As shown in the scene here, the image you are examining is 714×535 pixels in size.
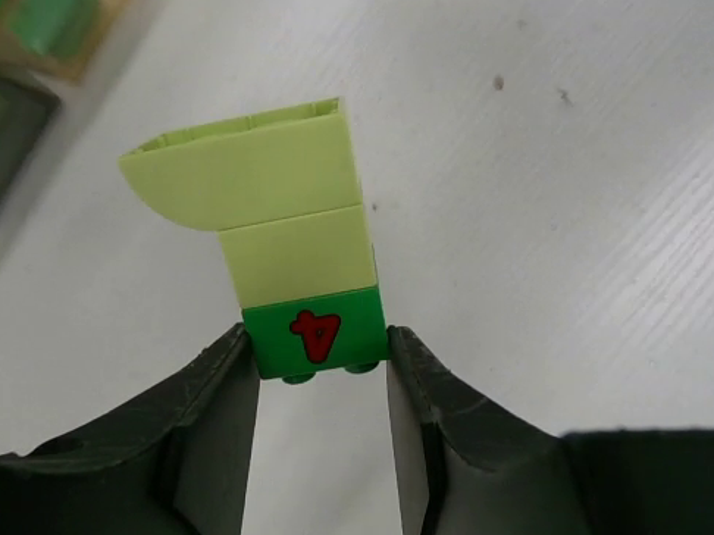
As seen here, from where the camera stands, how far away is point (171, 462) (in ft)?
0.243

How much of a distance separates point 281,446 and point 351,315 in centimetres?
15.3

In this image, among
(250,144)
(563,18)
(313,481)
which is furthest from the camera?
(313,481)

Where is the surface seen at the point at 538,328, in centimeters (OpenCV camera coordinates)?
(7.6, 2.6, 24.3)

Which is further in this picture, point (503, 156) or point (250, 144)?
point (503, 156)

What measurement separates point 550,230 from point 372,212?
0.242 feet

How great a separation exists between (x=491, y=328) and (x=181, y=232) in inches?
5.57

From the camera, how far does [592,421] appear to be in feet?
0.805

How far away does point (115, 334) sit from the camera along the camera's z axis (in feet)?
0.861

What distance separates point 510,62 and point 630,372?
13.8 centimetres

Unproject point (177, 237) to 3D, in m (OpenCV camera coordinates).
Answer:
(-0.080, -0.013, 0.255)

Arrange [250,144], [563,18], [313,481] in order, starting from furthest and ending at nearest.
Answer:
1. [313,481]
2. [563,18]
3. [250,144]

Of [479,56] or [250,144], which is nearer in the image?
[250,144]

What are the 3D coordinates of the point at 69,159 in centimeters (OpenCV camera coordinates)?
(-13.0, -4.9, 25.6)

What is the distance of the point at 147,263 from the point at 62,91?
85 mm

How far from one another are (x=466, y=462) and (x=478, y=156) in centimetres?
19.3

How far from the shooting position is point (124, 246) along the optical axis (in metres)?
0.258

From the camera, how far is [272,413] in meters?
0.259

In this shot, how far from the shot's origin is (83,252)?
0.260m

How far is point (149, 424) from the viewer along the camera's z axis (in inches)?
3.29

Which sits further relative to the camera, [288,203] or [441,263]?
[441,263]

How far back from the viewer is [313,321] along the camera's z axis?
0.424ft

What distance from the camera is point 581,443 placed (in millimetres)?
34
